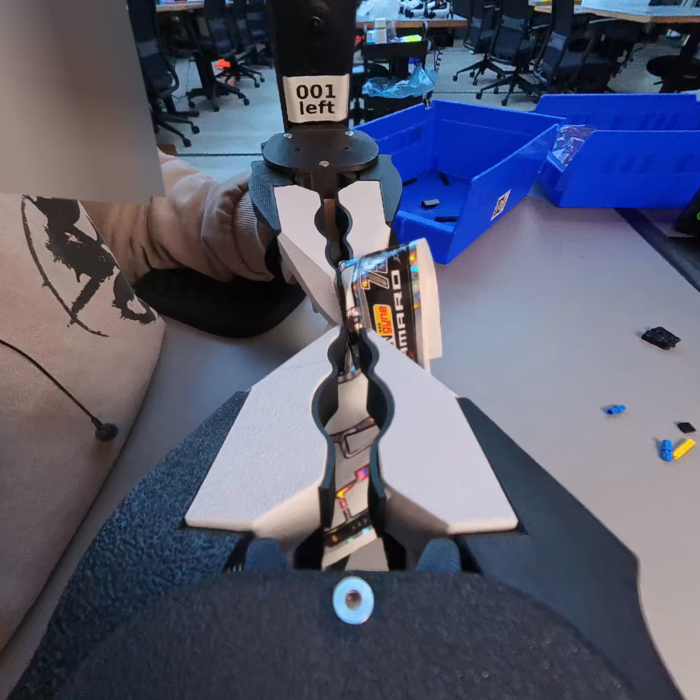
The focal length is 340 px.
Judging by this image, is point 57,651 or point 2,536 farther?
point 2,536

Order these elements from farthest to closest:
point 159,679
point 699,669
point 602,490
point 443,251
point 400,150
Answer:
point 400,150
point 443,251
point 602,490
point 699,669
point 159,679

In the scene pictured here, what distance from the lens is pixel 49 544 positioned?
0.642ft

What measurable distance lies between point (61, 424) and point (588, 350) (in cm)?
41.8

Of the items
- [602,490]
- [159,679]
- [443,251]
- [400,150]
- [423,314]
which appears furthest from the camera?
[400,150]

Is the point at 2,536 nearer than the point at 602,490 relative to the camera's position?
Yes

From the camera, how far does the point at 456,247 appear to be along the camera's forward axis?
40.6cm

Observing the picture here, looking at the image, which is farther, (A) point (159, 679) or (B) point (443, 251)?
(B) point (443, 251)

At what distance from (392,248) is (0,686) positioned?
282 mm

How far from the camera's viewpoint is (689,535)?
20.1 cm

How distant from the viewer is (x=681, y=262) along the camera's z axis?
40.7 centimetres

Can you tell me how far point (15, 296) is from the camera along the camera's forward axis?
211 millimetres

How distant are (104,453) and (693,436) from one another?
42.7cm

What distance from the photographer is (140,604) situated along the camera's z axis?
5.2cm

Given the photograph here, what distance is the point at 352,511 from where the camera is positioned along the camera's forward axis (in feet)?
0.528

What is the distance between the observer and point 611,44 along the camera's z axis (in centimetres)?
268.6

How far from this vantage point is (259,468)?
0.074 meters

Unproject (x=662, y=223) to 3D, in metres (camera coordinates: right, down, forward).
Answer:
(0.440, -0.176, 0.476)

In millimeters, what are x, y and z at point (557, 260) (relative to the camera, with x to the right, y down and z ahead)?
(256, -110, 419)

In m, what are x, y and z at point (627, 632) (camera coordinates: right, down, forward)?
(0.041, 0.041, 0.048)

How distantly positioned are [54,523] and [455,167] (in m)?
0.685

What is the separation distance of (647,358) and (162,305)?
0.471m
